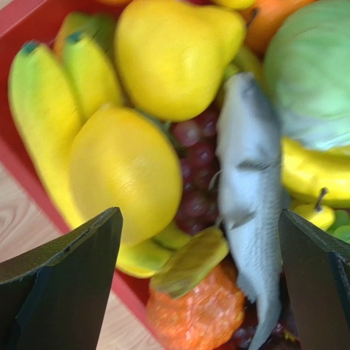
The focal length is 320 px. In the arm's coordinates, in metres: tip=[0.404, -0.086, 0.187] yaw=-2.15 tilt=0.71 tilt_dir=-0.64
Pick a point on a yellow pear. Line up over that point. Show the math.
Yellow pear: at (175, 54)
Where the gripper would land: (195, 185)
Error right in the image ≈ -0.013 m
Error up in the image ≈ 0.081 m
Image right, in the arm's axes = (cos(yaw), sin(yaw)) = (cos(-2.15), sin(-2.15)) = (-0.547, -0.837)
Image up, in the arm's axes = (-sin(yaw), cos(yaw)) = (0.837, -0.547)
Move = error right × image right + error up × image up = -0.013 × (-0.547, -0.837) + 0.081 × (0.837, -0.547) = (0.075, -0.033) m
Target = tip + move = (0.404, -0.086) + (0.075, -0.033) = (0.479, -0.119) m
Distance to move = √(0.075² + (-0.033)²) = 0.082 m
Lined up before the move (within 0.02 m)? 0.082 ≥ 0.02, so no
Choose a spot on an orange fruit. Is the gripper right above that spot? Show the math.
Orange fruit: at (204, 314)
Where the gripper would land: (195, 185)
Error right in the image ≈ 0.008 m
Error up in the image ≈ -0.092 m
Image right, in the arm's axes = (cos(yaw), sin(yaw)) = (cos(-2.15), sin(-2.15)) = (-0.547, -0.837)
Image up, in the arm's axes = (-sin(yaw), cos(yaw)) = (0.837, -0.547)
Move = error right × image right + error up × image up = 0.008 × (-0.547, -0.837) + (-0.092) × (0.837, -0.547) = (-0.081, 0.044) m
Target = tip + move = (0.404, -0.086) + (-0.081, 0.044) = (0.323, -0.042) m
Distance to move = √((-0.081)² + 0.044²) = 0.092 m
Lined up (within 0.02 m)? 0.092 ≥ 0.02, so no
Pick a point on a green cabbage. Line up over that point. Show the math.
Green cabbage: at (333, 69)
Where the gripper would land: (195, 185)
Error right in the image ≈ 0.078 m
Error up in the image ≈ 0.077 m
Image right, in the arm's axes = (cos(yaw), sin(yaw)) = (cos(-2.15), sin(-2.15)) = (-0.547, -0.837)
Image up, in the arm's axes = (-sin(yaw), cos(yaw)) = (0.837, -0.547)
Move = error right × image right + error up × image up = 0.078 × (-0.547, -0.837) + 0.077 × (0.837, -0.547) = (0.022, -0.107) m
Target = tip + move = (0.404, -0.086) + (0.022, -0.107) = (0.426, -0.193) m
Distance to move = √(0.022² + (-0.107)²) = 0.109 m
Lined up before the move (within 0.02 m)? 0.109 ≥ 0.02, so no
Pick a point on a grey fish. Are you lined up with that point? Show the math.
Grey fish: at (247, 183)
Where the gripper would land: (195, 185)
Error right in the image ≈ 0.032 m
Error up in the image ≈ 0.008 m
Image right, in the arm's axes = (cos(yaw), sin(yaw)) = (cos(-2.15), sin(-2.15)) = (-0.547, -0.837)
Image up, in the arm's axes = (-sin(yaw), cos(yaw)) = (0.837, -0.547)
Move = error right × image right + error up × image up = 0.032 × (-0.547, -0.837) + 0.008 × (0.837, -0.547) = (-0.011, -0.031) m
Target = tip + move = (0.404, -0.086) + (-0.011, -0.031) = (0.393, -0.117) m
Distance to move = √((-0.011)² + (-0.031)²) = 0.033 m
Lined up (within 0.02 m)? 0.033 ≥ 0.02, so no
